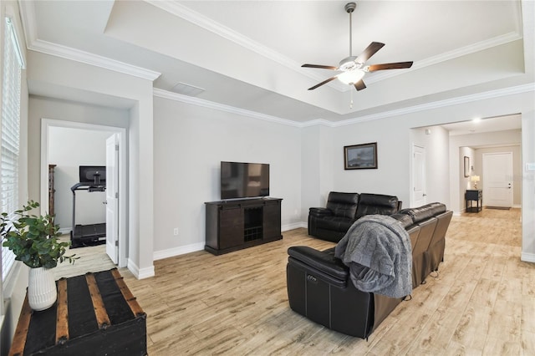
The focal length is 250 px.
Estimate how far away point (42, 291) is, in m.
1.386
